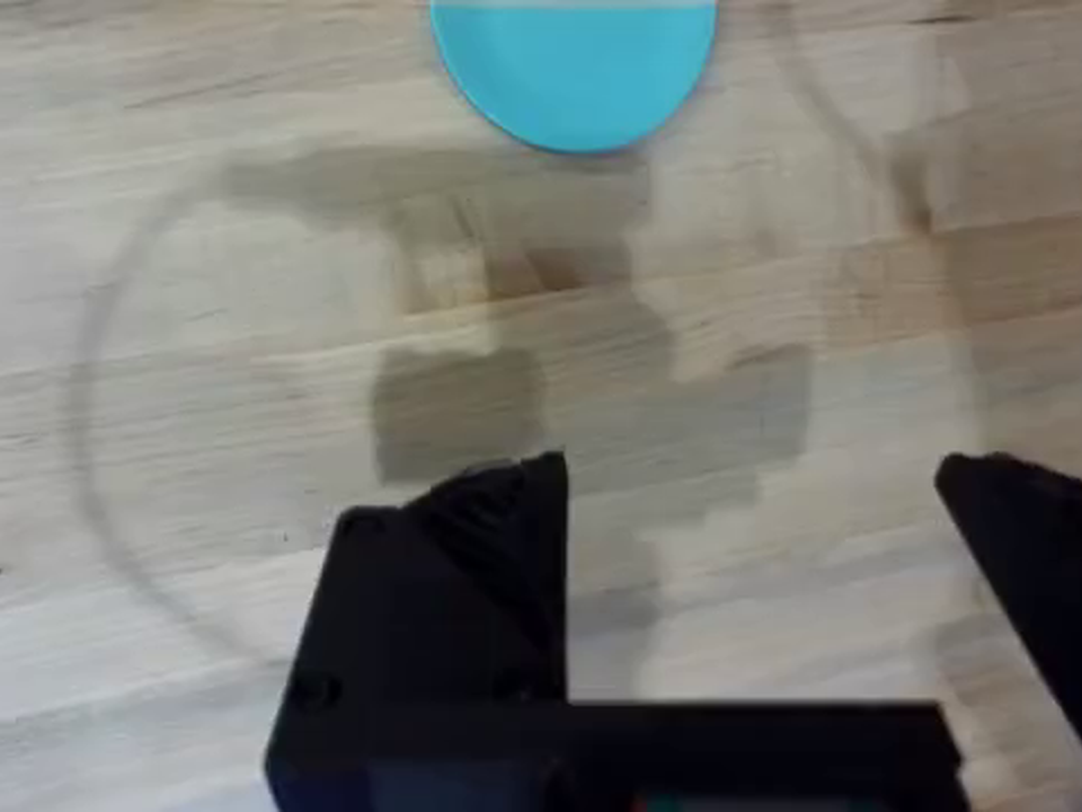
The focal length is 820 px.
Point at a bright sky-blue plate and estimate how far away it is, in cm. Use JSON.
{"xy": [575, 71], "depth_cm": 32.8}
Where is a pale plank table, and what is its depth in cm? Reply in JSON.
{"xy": [82, 226], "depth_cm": 31.2}
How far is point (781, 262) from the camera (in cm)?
36.3
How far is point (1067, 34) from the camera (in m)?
0.37
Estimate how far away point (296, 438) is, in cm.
34.0
